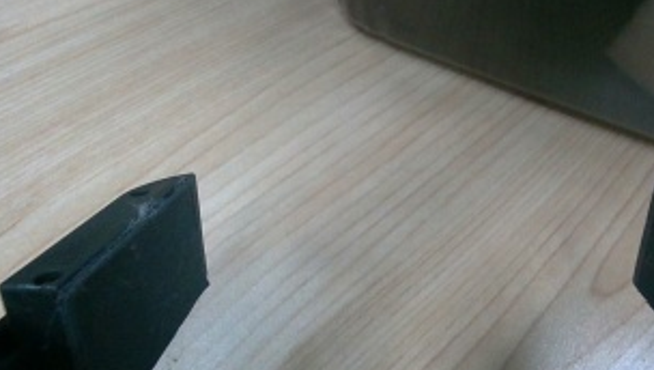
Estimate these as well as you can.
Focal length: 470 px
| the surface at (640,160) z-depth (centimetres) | 14.4 |
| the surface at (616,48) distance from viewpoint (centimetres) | 12.7 |
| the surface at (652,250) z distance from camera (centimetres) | 8.3 |
